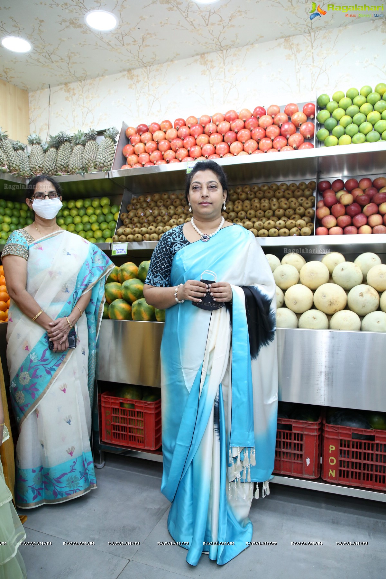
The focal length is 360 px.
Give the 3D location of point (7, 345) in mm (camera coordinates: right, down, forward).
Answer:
(-1149, 348, 2242)

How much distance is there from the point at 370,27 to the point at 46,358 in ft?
12.7

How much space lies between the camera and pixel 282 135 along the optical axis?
10.0 ft

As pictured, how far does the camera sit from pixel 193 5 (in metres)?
3.08

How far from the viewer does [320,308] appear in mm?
2230

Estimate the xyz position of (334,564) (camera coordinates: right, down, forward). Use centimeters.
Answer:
(67, 130, 171)

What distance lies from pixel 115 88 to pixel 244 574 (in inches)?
180

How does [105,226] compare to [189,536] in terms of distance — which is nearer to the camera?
[189,536]

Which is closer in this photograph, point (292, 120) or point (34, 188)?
point (34, 188)

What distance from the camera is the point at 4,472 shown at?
1.96 metres

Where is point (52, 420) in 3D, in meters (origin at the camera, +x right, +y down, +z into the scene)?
(-0.82, 0.77, 2.12)

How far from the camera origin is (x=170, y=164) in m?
3.07

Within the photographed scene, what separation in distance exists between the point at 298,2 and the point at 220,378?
3184mm

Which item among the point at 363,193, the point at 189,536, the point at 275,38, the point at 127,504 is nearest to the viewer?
the point at 189,536

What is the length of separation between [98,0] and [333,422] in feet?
12.3

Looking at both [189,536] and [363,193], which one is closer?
[189,536]

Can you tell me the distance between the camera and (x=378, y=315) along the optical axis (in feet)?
6.72

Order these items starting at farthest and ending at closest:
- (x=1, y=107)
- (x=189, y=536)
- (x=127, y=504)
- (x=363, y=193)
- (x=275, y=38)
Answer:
(x=1, y=107) > (x=275, y=38) > (x=363, y=193) > (x=127, y=504) > (x=189, y=536)

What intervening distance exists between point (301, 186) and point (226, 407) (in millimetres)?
1988

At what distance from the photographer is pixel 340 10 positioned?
10.3 ft

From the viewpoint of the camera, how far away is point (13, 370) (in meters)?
2.19

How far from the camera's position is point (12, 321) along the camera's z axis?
86.7 inches

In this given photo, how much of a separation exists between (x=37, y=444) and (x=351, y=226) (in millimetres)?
2608
